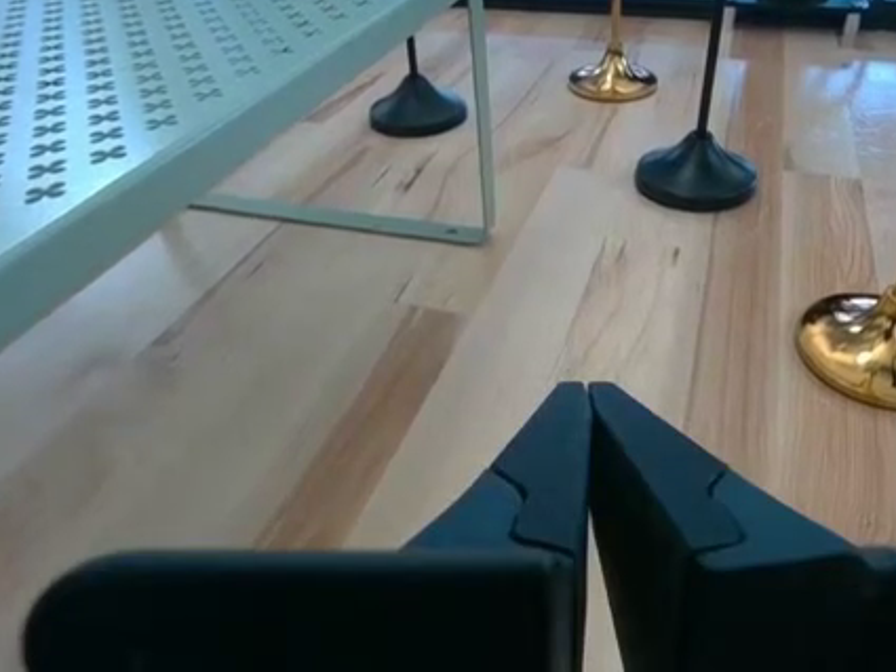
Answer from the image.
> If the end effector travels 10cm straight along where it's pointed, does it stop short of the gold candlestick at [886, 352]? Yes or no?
yes
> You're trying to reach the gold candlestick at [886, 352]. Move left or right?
The answer is right.
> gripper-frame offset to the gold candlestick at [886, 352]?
It's 13.3cm to the right, 5.7cm down and 15.2cm forward.
